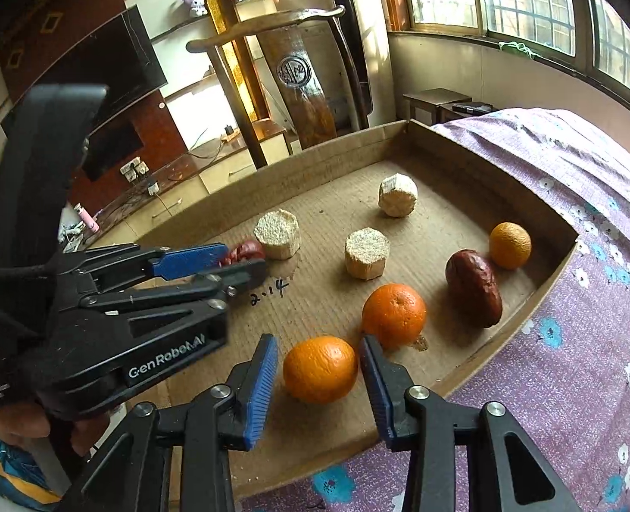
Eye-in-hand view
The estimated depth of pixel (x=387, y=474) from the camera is ninety-eight millimetres.
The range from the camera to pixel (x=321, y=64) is one thousand five hundred fifty-one millimetres.
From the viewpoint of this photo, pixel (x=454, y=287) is one hundred thirty-seven millimetres away.
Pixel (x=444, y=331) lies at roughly one hundred thirty-six millimetres from the camera.
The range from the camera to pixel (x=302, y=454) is one hundred six millimetres.
